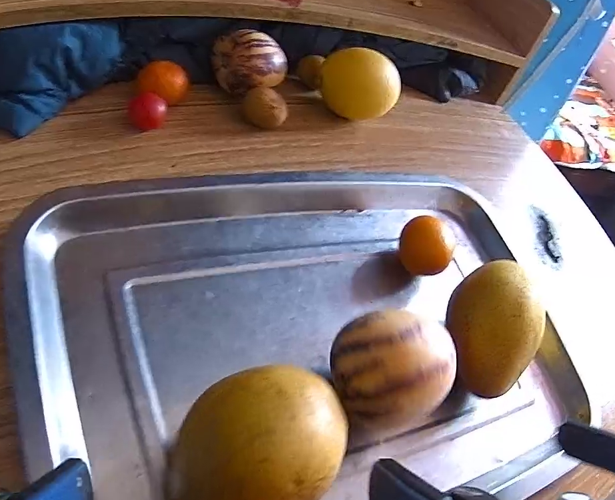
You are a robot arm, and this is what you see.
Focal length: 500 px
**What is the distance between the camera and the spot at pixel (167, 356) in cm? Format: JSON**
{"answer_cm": 19.8}

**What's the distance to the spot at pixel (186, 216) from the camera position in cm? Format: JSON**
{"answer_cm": 24.6}

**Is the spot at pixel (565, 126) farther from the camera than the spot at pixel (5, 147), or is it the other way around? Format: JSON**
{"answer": "spot at pixel (565, 126)"}

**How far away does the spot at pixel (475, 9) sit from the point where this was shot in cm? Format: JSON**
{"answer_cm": 49.2}

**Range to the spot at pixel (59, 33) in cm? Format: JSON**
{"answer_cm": 25.3}

